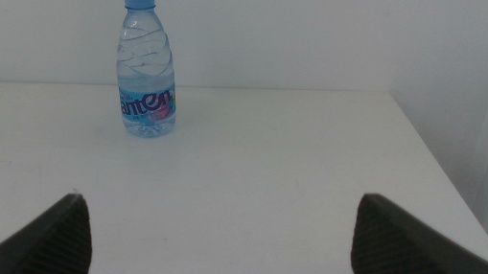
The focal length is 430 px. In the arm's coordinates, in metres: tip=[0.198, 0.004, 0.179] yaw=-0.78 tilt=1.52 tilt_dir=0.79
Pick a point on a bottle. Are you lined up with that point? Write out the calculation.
Bottle: at (145, 67)
Going straight down, the gripper lands: below the picture
Error right in the picture ≈ -0.066 m
Error up in the picture ≈ 0.362 m
Picture right, in the arm's axes = (cos(yaw), sin(yaw)) = (cos(-0.78), sin(-0.78)) = (0.711, -0.703)
Picture up, in the arm's axes = (-sin(yaw), cos(yaw)) = (0.703, 0.711)
Move = error right × picture right + error up × picture up = -0.066 × (0.711, -0.703) + 0.362 × (0.703, 0.711) = (0.208, 0.304) m
New position = tip + move = (0.198, 0.004) + (0.208, 0.304) = (0.406, 0.308) m
Length of the move = √(0.208² + 0.304²) = 0.368 m
Lined up (within 0.02 m)? 0.368 ≥ 0.02, so no
